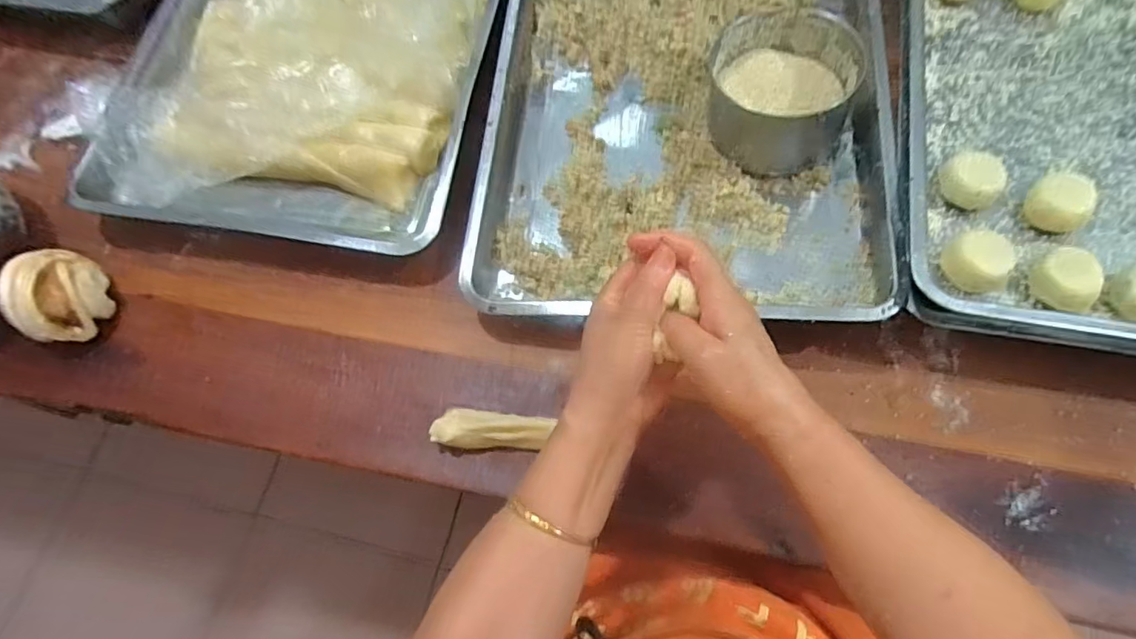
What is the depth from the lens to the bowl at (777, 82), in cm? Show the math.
Edge pixels: (787, 8), (787, 178)
True size across the view ≈ 16.8 cm
Size in the image = 178 − 8 = 170 px
Focal length ≈ 560 px
Depth = focal length × true size / size in the image = 560 × 16.8 / 170 = 55.3 cm
